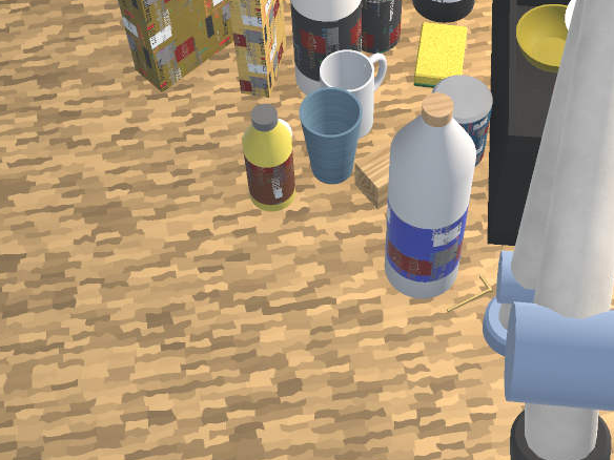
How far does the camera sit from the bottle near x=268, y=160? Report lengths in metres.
1.27 meters

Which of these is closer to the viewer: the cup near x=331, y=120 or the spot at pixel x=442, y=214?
The spot at pixel x=442, y=214

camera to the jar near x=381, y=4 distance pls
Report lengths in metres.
1.41 meters

